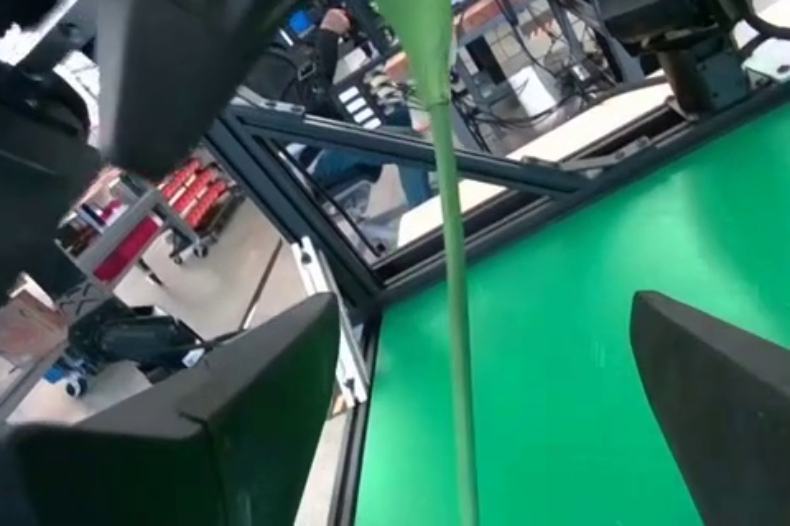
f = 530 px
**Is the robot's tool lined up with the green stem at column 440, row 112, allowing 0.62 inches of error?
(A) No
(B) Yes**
(A) No

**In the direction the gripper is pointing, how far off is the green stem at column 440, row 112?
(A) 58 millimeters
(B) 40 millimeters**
(B) 40 millimeters

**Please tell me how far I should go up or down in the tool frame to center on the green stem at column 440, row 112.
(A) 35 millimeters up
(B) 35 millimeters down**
(A) 35 millimeters up

